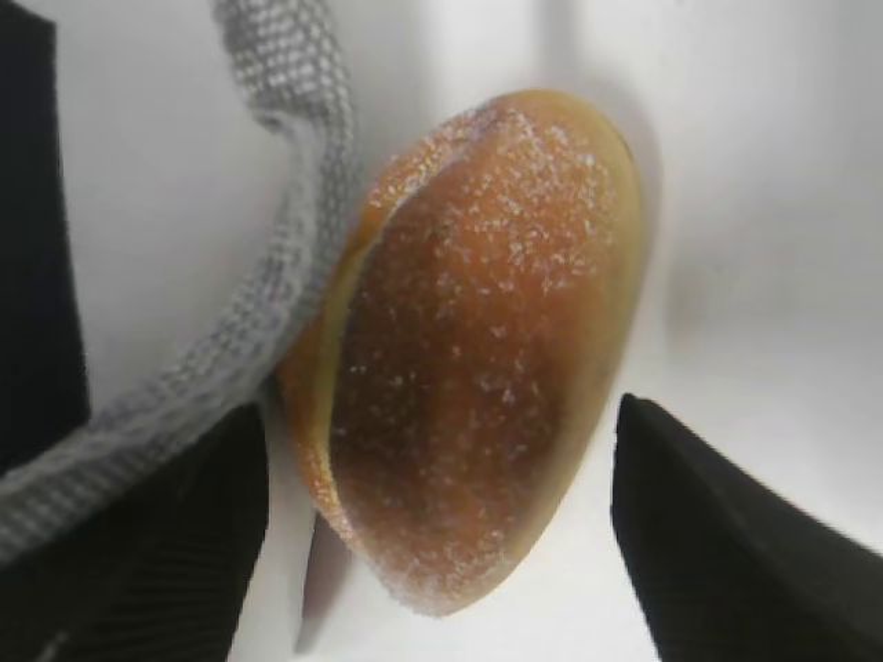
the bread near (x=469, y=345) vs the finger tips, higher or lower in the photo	higher
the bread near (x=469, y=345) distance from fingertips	0.9 inches
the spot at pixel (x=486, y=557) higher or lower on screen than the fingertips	lower
